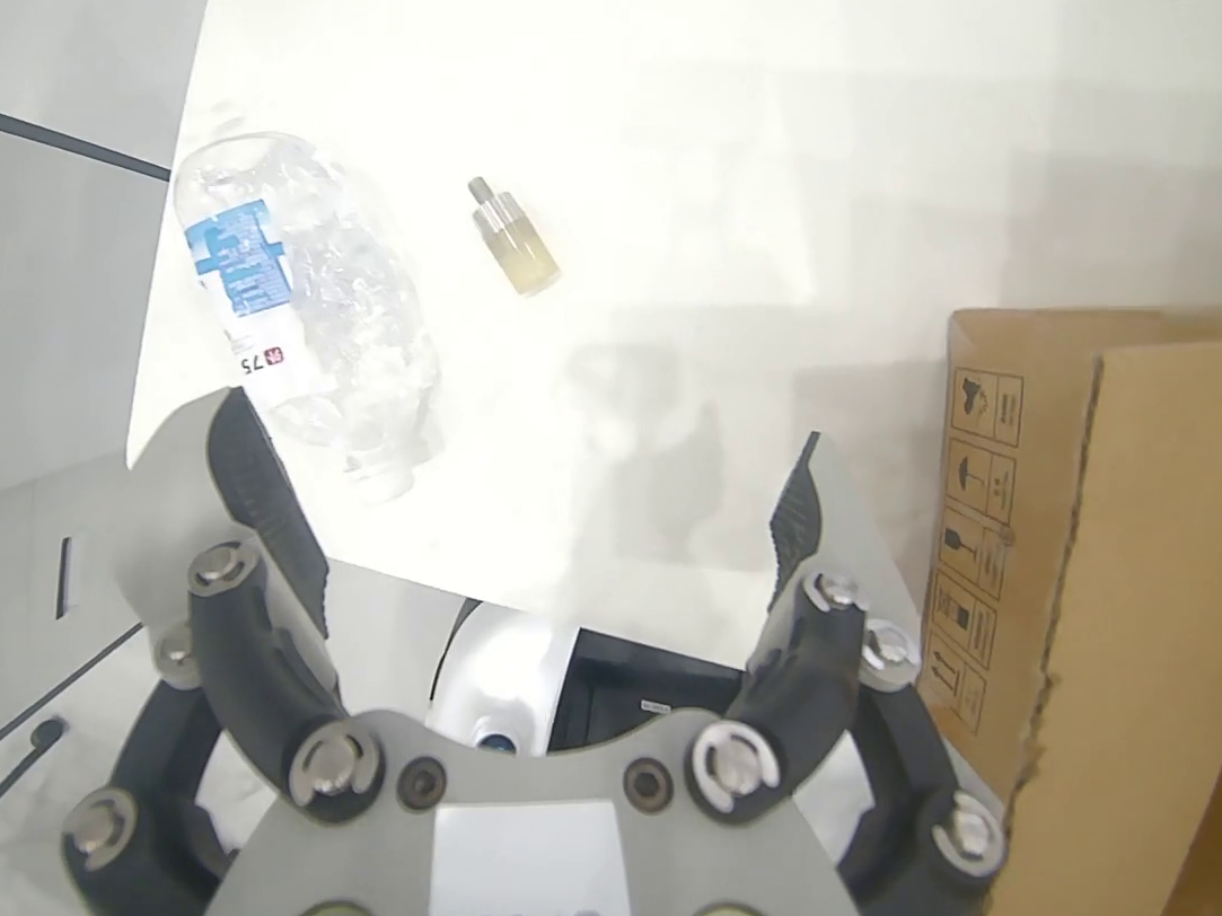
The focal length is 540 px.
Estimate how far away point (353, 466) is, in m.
0.264
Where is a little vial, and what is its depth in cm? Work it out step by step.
Position in the image: (516, 246)
Opposite edges: (472, 179), (544, 288)
Apparent span = √((544 − 472)² + (288 − 179)²) = 131 px
Real span ≈ 6.5 cm
Depth = focal length × real span / apparent span = 540 × 6.5 / 131 = 26.8 cm
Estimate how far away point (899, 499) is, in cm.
30.2
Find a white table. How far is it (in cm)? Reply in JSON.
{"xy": [652, 46], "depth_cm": 26.8}
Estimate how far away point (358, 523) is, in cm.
31.1
